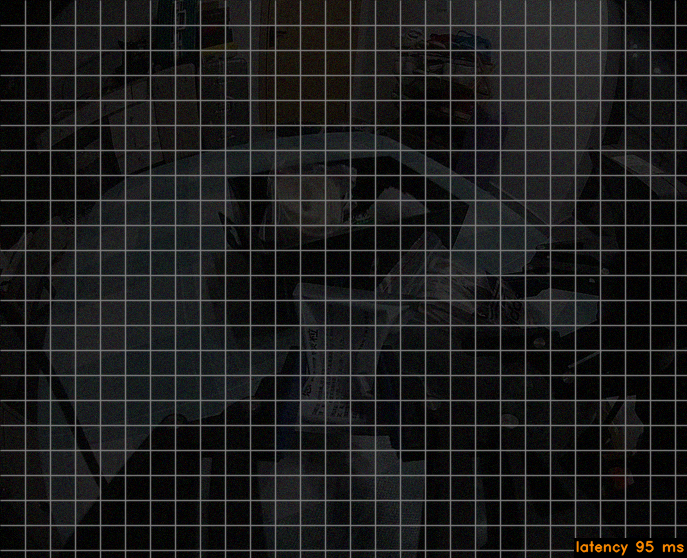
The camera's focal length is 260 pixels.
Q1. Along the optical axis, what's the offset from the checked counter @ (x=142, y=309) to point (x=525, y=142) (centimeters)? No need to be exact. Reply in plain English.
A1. Estimated 89 cm.

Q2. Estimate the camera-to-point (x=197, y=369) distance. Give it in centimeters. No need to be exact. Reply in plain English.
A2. Approximately 16 cm.

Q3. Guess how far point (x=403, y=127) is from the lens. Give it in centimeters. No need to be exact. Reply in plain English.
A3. 154 cm from the camera.

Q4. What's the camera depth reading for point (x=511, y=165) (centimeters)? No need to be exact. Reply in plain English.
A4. Maybe 122 cm.

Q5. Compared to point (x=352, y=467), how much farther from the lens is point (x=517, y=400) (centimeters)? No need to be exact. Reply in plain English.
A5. Roughly 3 cm.

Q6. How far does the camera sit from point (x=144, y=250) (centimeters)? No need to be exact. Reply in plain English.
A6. About 24 cm.

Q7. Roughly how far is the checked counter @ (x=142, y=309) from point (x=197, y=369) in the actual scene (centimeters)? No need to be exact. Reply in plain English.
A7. Approximately 9 cm.

